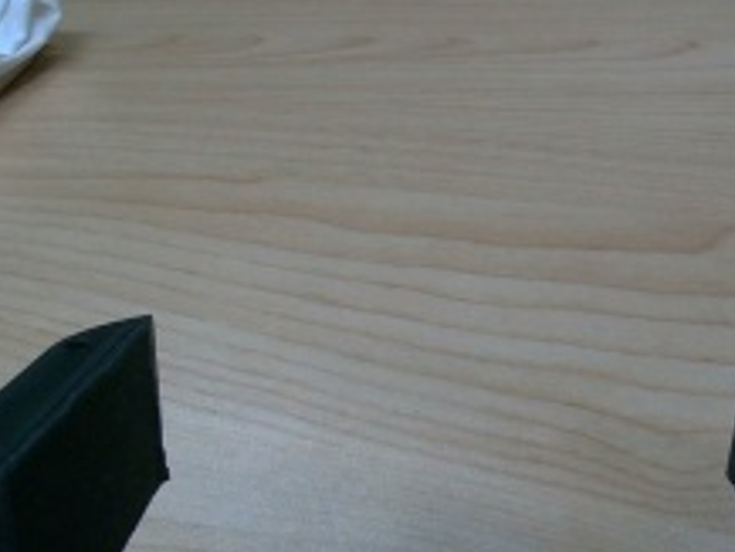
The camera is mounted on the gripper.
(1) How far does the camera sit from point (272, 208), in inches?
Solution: 8.5 inches.
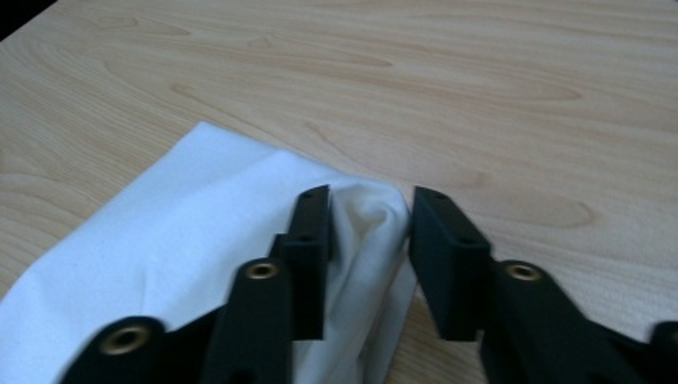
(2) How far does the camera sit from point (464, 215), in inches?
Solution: 3.3 inches.
